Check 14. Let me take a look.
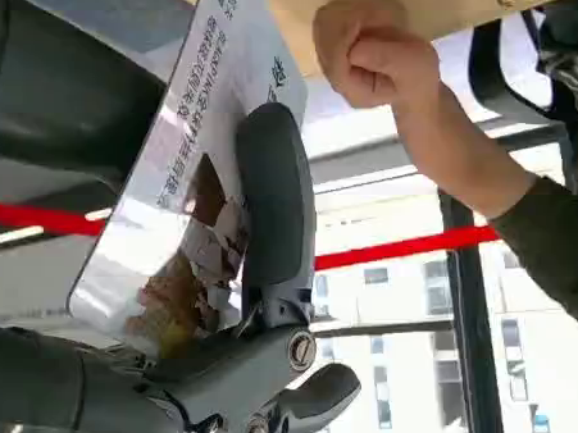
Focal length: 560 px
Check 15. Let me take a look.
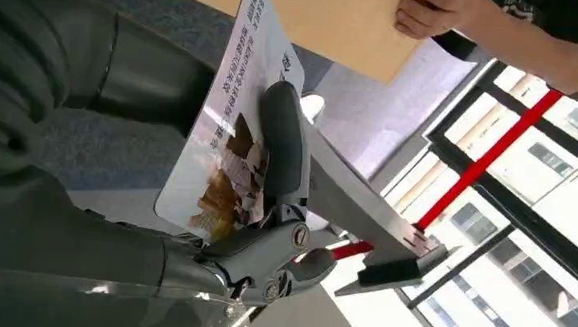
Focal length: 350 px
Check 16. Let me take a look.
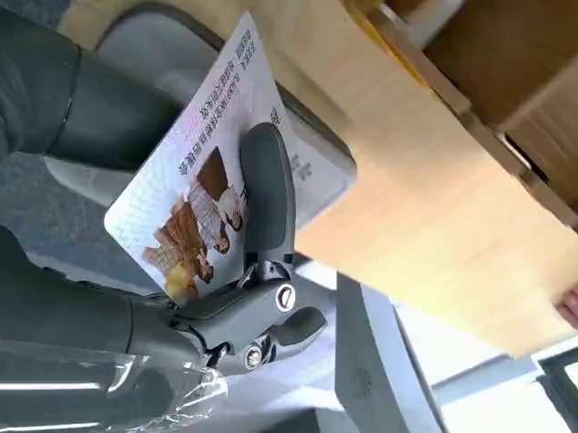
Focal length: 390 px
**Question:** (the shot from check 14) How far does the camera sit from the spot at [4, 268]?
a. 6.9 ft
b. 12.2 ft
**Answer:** b. 12.2 ft

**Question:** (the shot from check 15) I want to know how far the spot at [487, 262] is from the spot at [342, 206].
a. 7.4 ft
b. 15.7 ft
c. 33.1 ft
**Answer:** a. 7.4 ft

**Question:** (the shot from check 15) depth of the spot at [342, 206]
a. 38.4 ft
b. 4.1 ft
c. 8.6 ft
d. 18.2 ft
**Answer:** b. 4.1 ft

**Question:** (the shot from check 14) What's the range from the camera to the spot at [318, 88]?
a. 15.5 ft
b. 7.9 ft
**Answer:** b. 7.9 ft

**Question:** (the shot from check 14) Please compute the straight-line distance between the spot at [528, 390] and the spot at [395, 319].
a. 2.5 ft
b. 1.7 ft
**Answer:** a. 2.5 ft

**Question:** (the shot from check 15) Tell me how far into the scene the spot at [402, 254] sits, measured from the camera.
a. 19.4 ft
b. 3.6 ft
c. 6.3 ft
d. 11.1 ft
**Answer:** b. 3.6 ft

